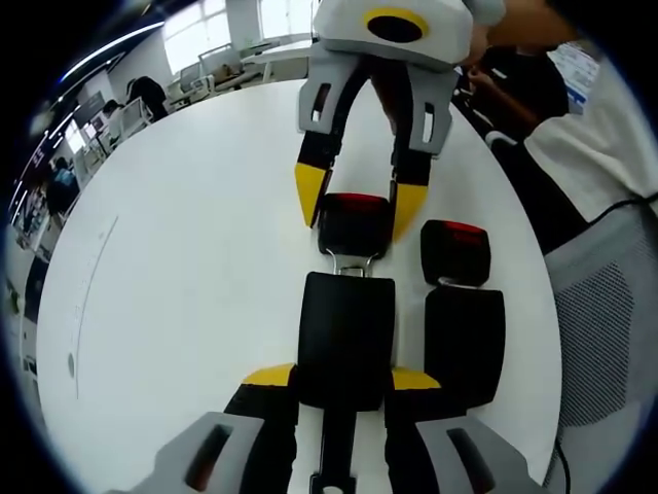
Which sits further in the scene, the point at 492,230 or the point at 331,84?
the point at 492,230

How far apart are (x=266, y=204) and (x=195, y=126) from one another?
12.91 inches

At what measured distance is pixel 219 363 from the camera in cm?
12.1

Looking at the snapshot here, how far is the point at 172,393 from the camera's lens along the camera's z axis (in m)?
0.106

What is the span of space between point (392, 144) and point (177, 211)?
25.7 cm

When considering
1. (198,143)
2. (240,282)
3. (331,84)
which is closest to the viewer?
(331,84)

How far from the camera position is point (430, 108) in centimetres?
10.4

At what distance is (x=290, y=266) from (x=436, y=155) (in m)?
0.127

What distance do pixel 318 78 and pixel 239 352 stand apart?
7.33 inches

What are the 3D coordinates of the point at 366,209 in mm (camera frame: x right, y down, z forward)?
(20, -36, 147)

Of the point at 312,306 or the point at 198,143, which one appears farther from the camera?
the point at 198,143

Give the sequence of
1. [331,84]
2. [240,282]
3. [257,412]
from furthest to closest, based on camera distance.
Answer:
[240,282] → [331,84] → [257,412]

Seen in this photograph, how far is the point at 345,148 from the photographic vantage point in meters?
0.221

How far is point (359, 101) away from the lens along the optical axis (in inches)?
11.86

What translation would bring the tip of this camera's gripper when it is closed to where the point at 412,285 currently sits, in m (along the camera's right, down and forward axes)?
(0.049, -0.042, 0.030)

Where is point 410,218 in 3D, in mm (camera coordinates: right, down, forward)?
(51, -30, 145)

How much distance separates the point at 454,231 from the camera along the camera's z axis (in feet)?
0.422

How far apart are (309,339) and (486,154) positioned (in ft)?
1.086

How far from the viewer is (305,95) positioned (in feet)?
0.359

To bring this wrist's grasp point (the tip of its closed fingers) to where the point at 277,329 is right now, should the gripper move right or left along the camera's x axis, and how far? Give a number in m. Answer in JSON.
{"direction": "left", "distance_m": 0.043}

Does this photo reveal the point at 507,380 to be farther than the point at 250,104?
No

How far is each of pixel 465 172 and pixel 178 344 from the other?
0.330 meters

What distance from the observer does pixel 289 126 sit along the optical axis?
25.4cm

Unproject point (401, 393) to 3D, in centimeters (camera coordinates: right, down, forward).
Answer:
(2.6, 5.5, 7.6)

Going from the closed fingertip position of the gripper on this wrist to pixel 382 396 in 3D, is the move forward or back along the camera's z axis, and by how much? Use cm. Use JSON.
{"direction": "back", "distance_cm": 2.2}

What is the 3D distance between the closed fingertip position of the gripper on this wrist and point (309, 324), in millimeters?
32

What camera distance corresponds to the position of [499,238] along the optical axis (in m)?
0.167
